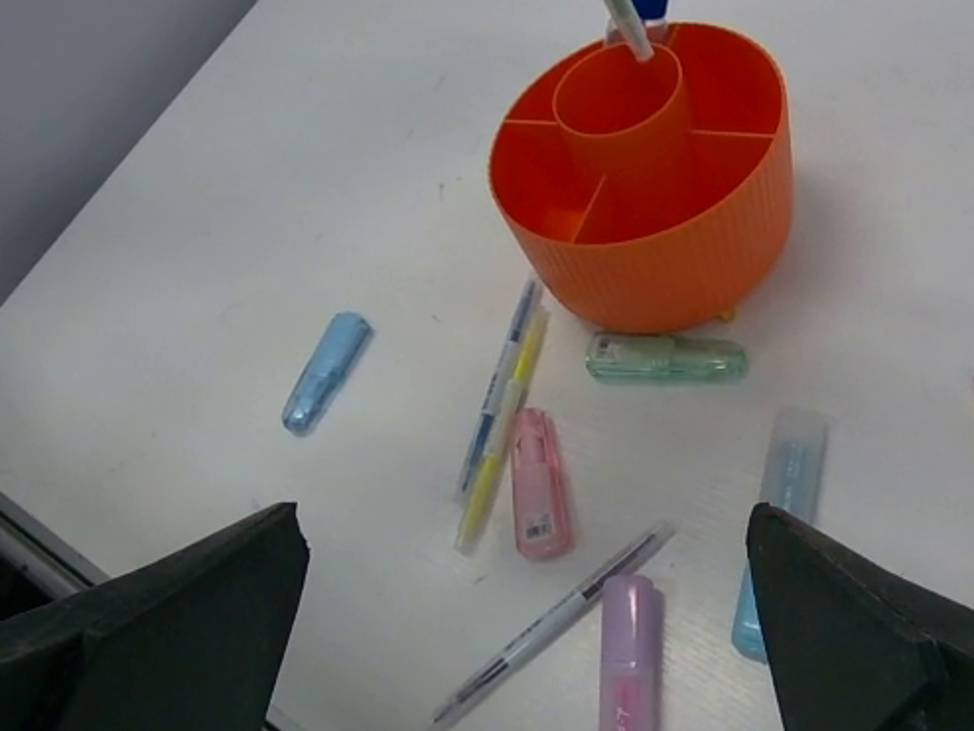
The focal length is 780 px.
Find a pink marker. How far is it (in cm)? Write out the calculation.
Position in the image: (629, 598)
Opposite edges: (600, 719), (658, 720)
Size in pixels = sqrt((658 - 600)^2 + (720 - 719)^2) = 58 px
Actual size ≈ 2.4 cm
Depth = focal length * actual size / size in pixels = 780 * 2.4 / 58 = 32.3 cm
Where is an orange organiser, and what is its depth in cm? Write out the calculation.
Position in the image: (639, 176)
Opposite edges: (505, 218), (788, 149)
Size in pixels = sqrt((788 - 505)^2 + (218 - 149)^2) = 291 px
Actual size ≈ 14.2 cm
Depth = focal length * actual size / size in pixels = 780 * 14.2 / 291 = 38.1 cm
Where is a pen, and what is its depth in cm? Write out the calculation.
Position in the image: (539, 637)
Opposite edges: (429, 727), (670, 526)
Size in pixels = sqrt((670 - 429)^2 + (727 - 526)^2) = 314 px
Actual size ≈ 15.0 cm
Depth = focal length * actual size / size in pixels = 780 * 15.0 / 314 = 37.3 cm
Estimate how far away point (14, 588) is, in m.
0.490
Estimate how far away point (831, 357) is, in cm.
38.9
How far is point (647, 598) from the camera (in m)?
0.352
